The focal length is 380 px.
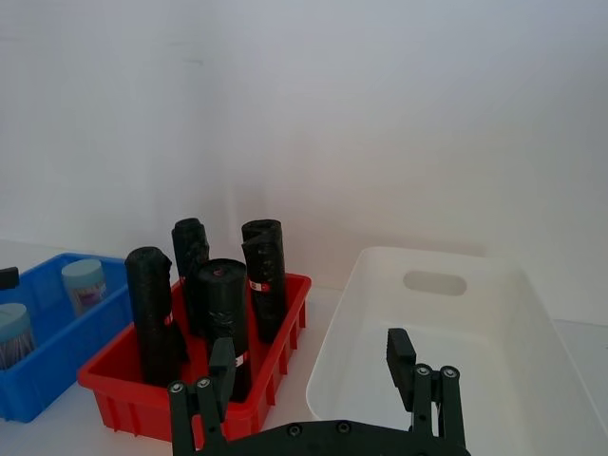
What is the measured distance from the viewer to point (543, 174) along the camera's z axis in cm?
46.5

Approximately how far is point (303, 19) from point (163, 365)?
444 mm

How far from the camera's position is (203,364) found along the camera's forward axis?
0.457 meters

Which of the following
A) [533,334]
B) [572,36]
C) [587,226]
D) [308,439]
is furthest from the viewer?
[587,226]

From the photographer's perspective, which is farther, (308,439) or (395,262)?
(395,262)

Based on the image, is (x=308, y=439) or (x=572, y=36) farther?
(x=572, y=36)

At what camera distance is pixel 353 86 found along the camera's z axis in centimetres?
48.8

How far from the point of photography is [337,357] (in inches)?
14.74

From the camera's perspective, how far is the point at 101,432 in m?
0.368

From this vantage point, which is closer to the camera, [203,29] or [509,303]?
[509,303]

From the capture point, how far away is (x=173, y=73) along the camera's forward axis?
21.64 inches

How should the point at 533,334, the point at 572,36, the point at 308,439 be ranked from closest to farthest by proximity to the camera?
1. the point at 308,439
2. the point at 533,334
3. the point at 572,36

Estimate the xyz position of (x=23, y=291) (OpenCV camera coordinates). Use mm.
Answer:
(-389, 88, 517)

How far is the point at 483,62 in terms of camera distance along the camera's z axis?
1.422 ft

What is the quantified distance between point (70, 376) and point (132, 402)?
0.148 m

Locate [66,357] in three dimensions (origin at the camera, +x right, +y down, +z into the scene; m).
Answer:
(-0.261, 0.144, 0.411)

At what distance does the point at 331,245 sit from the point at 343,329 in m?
0.214

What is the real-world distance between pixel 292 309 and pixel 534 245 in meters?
0.340

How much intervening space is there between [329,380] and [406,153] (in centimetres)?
31.1

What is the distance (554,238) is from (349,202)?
0.278 meters

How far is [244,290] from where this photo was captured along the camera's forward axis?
1.127 ft

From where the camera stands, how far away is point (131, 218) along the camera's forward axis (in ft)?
2.244

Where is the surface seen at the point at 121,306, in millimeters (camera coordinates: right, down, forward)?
(-235, 101, 483)
